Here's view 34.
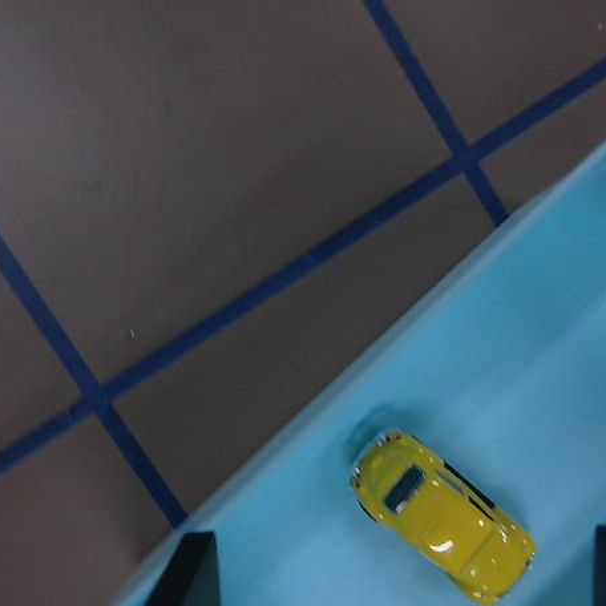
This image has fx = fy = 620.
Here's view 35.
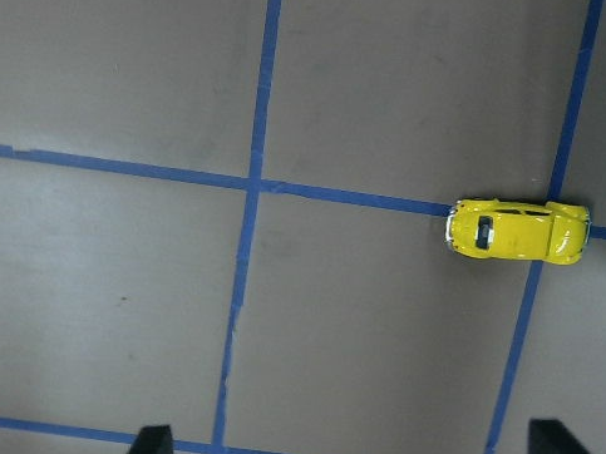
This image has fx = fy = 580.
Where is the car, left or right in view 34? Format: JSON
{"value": "right"}
